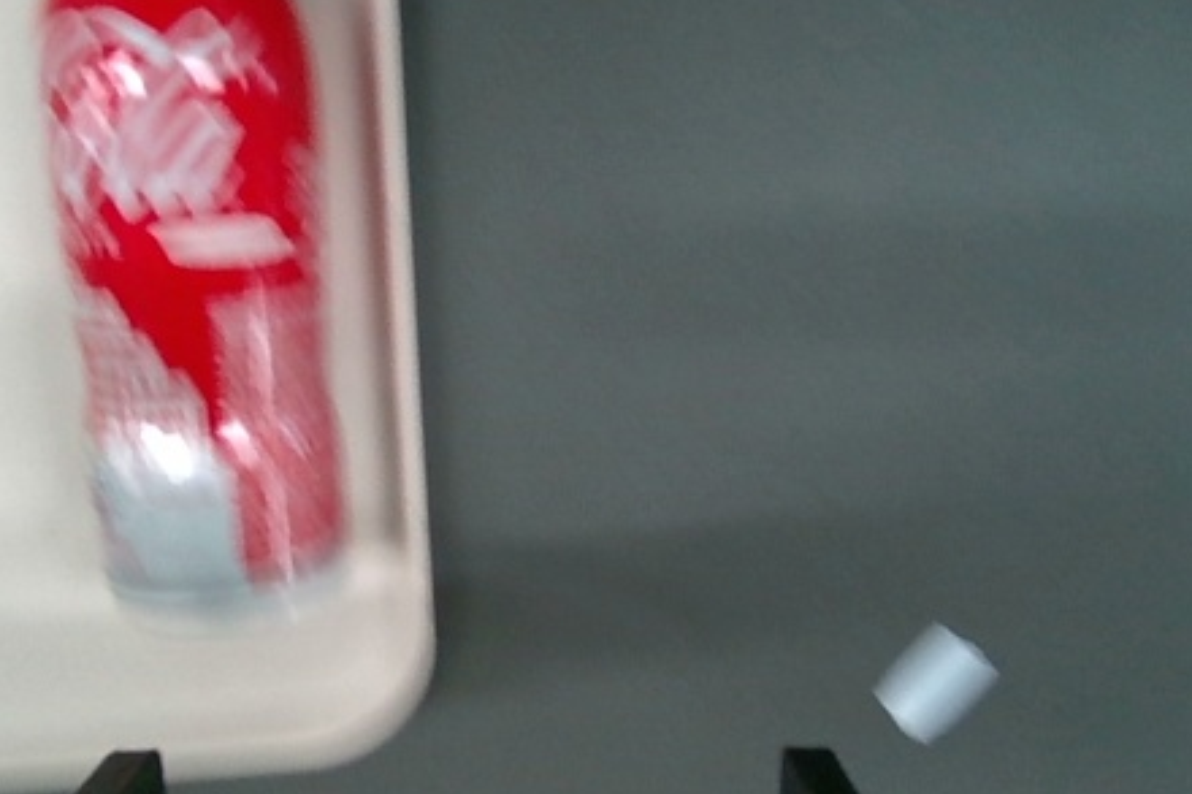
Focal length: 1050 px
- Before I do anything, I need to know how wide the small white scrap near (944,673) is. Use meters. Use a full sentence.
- The span of the small white scrap near (944,673) from edge to edge is 0.031 m.
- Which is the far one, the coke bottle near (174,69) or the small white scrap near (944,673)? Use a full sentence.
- In terms of distance to the camera, between the coke bottle near (174,69) and the small white scrap near (944,673) the larger belongs to the small white scrap.
